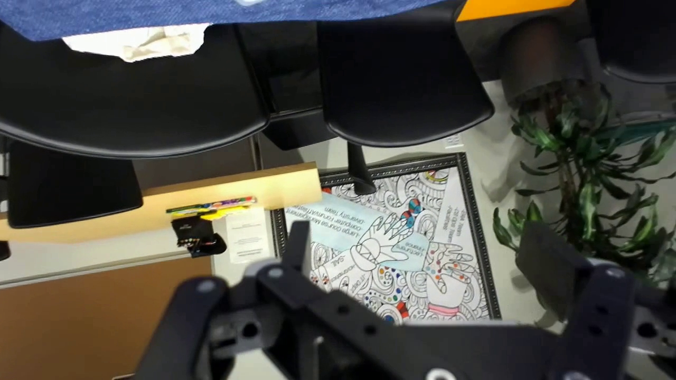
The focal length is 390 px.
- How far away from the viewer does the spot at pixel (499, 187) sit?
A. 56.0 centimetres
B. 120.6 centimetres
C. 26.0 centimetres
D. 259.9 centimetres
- D
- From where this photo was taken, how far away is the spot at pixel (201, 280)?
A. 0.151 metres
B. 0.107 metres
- B
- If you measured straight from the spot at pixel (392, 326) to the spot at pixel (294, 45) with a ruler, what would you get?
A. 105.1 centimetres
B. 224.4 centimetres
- B
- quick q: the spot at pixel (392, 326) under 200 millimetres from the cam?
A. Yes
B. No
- A
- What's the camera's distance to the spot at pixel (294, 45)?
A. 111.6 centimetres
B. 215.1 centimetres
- B
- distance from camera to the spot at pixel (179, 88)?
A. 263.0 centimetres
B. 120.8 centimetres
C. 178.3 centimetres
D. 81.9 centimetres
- D
